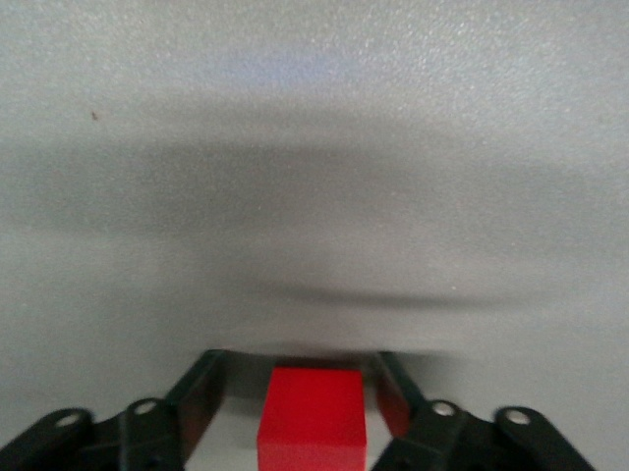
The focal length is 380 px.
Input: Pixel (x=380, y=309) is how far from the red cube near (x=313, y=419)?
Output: 4.4 cm
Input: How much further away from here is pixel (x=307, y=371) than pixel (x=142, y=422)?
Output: 3.8 cm
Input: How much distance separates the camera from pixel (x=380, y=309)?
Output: 14.0 cm
